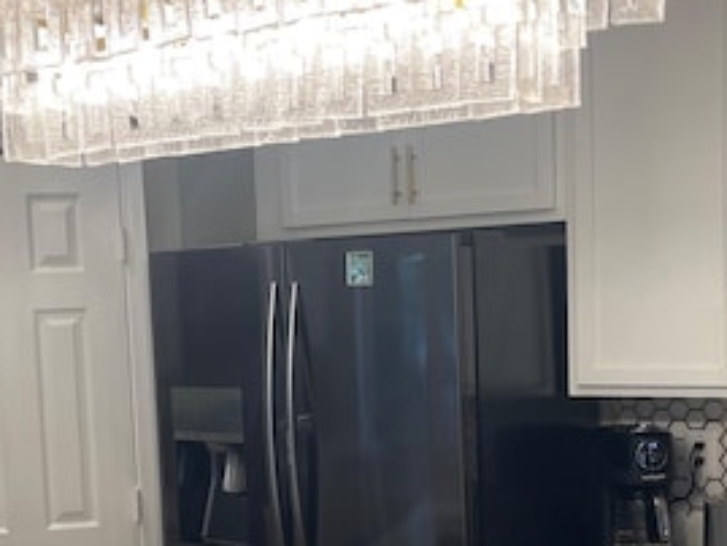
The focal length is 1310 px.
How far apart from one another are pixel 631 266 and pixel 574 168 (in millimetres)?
274

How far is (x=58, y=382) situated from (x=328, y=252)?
89 cm

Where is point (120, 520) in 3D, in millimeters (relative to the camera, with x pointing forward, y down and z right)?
(3525, 676, -666)

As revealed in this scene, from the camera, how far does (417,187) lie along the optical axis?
135 inches

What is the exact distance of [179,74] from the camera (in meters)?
1.91

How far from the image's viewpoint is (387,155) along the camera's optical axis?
136 inches

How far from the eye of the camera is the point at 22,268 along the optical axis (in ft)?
11.3

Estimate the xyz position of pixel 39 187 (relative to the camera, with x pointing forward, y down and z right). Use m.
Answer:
(3.47, -0.22, -0.86)

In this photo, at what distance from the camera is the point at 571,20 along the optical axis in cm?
175

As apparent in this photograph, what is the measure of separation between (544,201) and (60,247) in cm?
128

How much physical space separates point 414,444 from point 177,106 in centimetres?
130

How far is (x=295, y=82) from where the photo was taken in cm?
183

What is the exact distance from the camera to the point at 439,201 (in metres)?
3.39

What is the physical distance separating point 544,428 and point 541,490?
0.15 metres

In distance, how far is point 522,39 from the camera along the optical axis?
1741 mm

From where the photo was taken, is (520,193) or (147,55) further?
(520,193)

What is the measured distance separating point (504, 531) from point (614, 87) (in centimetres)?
108

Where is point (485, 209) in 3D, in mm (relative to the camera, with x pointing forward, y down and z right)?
(3333, -156, 304)

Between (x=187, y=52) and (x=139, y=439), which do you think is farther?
(x=139, y=439)

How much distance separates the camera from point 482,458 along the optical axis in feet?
9.81

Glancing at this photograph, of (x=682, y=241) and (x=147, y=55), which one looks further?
(x=682, y=241)
